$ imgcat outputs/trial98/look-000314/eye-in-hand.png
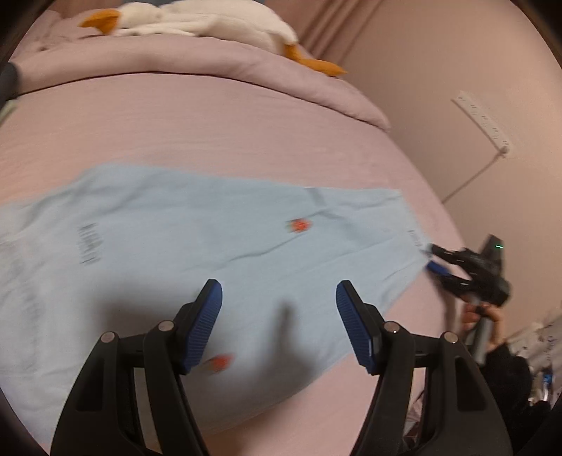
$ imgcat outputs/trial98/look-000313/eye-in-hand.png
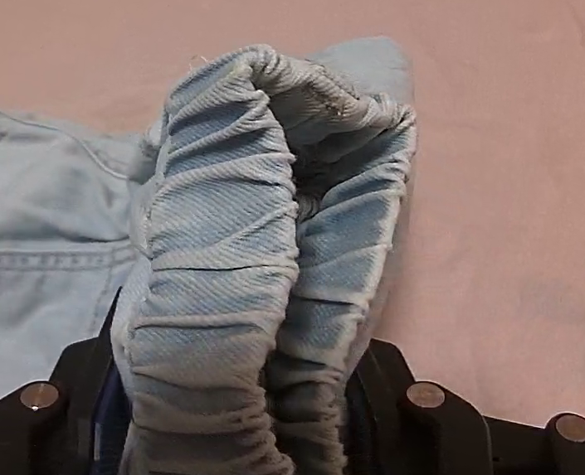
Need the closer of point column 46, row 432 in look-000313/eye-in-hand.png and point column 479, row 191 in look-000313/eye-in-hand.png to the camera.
Point column 46, row 432 in look-000313/eye-in-hand.png
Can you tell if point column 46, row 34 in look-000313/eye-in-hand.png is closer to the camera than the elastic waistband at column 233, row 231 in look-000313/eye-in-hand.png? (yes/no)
No
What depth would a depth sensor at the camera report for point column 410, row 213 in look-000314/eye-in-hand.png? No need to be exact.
Around 39 centimeters
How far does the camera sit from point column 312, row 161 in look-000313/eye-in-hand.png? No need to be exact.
Around 11 centimeters
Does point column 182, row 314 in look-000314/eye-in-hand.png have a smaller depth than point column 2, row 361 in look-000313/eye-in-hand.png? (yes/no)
Yes
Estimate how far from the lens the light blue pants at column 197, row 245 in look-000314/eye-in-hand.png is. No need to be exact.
Around 17 centimeters
